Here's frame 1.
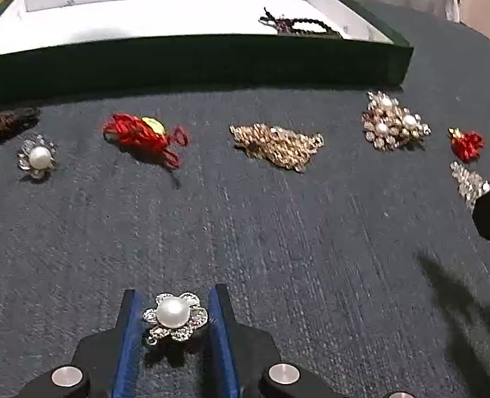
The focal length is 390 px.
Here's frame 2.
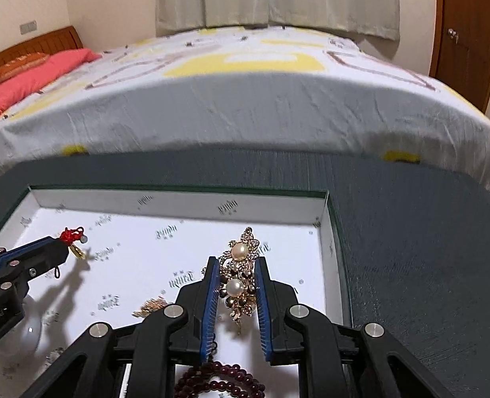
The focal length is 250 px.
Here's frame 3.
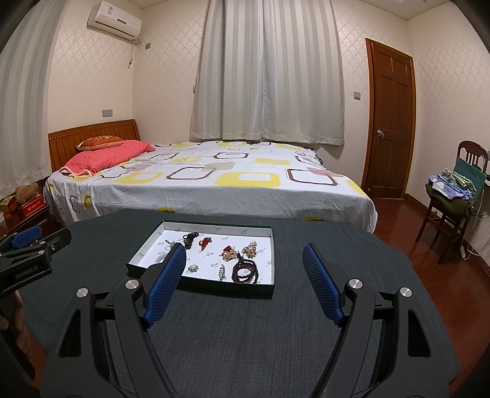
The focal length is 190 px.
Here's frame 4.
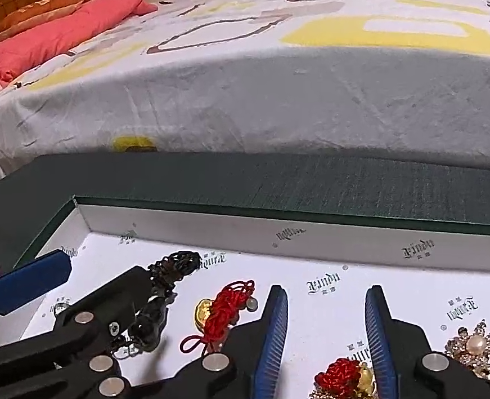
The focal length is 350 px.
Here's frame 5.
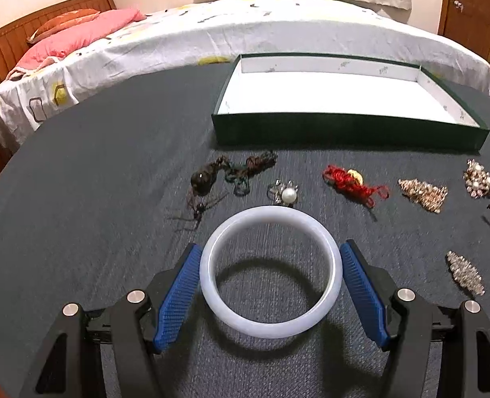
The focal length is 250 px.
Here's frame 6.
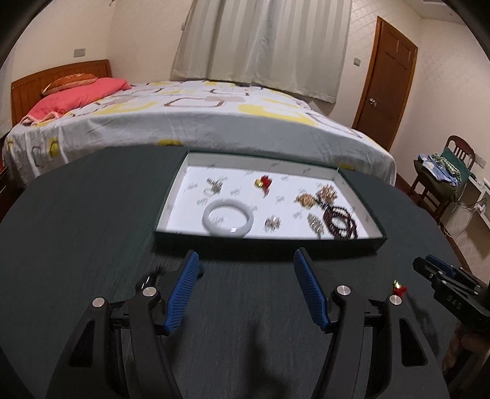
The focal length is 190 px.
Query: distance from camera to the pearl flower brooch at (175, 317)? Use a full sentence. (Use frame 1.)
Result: The estimated depth of the pearl flower brooch at (175, 317) from the camera is 11.8 centimetres.
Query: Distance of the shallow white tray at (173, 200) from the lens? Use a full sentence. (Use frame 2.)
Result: The z-distance from the camera to the shallow white tray at (173, 200) is 19.5 centimetres.
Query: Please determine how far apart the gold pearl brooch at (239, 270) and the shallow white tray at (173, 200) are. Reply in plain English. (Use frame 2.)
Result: Straight-line distance, the gold pearl brooch at (239, 270) to the shallow white tray at (173, 200): 9.8 centimetres.
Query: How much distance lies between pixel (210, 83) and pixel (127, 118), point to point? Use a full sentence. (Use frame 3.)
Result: The real-world distance between pixel (210, 83) and pixel (127, 118) is approximately 116.1 centimetres.
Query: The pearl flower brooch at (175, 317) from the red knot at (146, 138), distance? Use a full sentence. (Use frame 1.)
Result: The distance from the pearl flower brooch at (175, 317) to the red knot at (146, 138) is 9.9 centimetres.
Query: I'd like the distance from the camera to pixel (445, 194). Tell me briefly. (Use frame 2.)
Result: Looking through the camera, pixel (445, 194) is about 23.7 centimetres away.
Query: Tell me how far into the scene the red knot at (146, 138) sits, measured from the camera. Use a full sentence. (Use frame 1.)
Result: Along the camera's viewing axis, the red knot at (146, 138) is 18.5 centimetres out.
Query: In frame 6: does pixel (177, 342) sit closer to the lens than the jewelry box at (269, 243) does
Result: yes
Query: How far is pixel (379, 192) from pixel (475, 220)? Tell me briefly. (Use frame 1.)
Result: The 3D distance between pixel (379, 192) and pixel (475, 220) comes to 6.6 centimetres.
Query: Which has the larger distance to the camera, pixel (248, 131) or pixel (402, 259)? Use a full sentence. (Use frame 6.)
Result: Of pixel (248, 131) and pixel (402, 259), the one sitting further away is pixel (248, 131).
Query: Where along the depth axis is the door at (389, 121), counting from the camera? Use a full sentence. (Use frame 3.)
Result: The estimated depth of the door at (389, 121) from the camera is 163.2 centimetres.
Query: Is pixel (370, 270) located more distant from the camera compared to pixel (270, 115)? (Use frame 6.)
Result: no
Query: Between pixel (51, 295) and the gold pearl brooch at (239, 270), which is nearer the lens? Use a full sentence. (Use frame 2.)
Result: Comparing how far the gold pearl brooch at (239, 270) and pixel (51, 295) are from the camera, the nearer is the gold pearl brooch at (239, 270).
